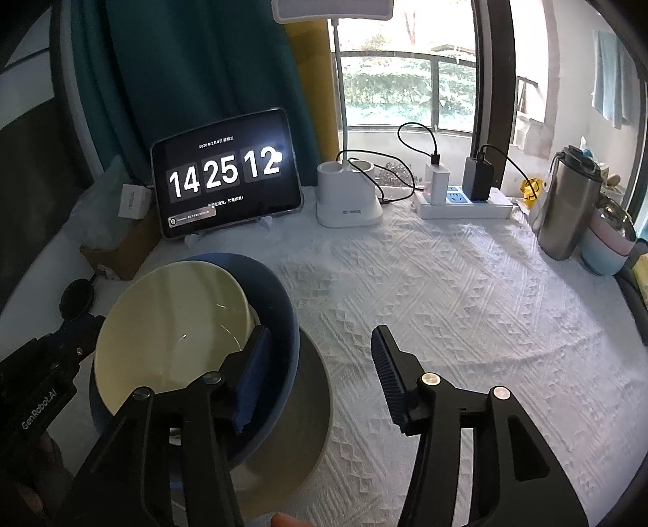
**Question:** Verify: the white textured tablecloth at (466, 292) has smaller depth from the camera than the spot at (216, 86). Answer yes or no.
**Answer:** Yes.

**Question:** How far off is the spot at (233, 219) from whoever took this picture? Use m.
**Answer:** Depth: 0.383 meters.

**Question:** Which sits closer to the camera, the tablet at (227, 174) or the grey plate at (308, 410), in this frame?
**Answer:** The grey plate is the nearer one.

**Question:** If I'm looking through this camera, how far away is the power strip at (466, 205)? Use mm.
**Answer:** I'd say 347 millimeters.

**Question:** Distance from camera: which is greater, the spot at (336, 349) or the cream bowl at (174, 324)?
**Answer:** The spot at (336, 349) sits farther back.

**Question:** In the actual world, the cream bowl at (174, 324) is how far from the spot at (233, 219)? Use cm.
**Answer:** Approximately 25.2 centimeters.

